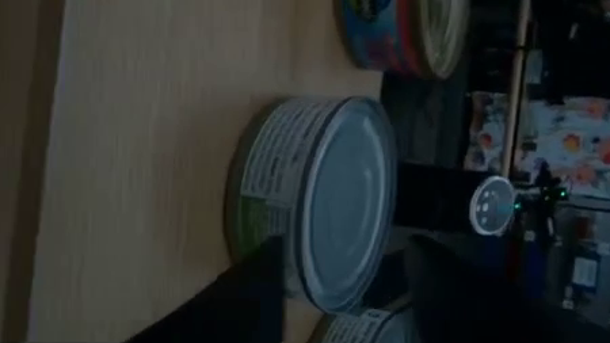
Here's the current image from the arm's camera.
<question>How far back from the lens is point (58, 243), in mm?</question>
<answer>I'd say 103 millimeters.</answer>
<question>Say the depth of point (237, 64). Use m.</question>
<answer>0.152 meters or so.</answer>
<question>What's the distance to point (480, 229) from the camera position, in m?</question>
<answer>About 0.802 meters.</answer>
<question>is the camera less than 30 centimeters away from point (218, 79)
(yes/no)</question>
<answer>yes</answer>
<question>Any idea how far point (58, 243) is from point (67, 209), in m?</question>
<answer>0.008 meters or so.</answer>
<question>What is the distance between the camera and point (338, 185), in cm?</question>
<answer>Point (338, 185) sits about 16.3 centimeters away.</answer>
